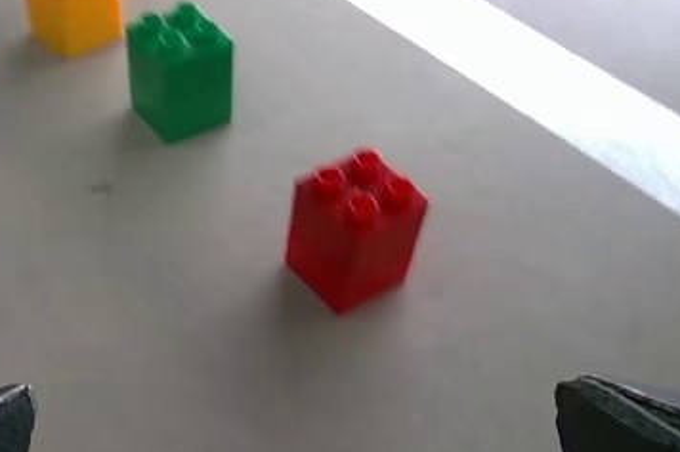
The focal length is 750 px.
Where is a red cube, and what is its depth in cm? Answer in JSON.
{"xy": [356, 212], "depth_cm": 21.9}
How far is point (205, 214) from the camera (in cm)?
26.9
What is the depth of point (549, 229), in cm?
26.9
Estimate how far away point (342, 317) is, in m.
0.24
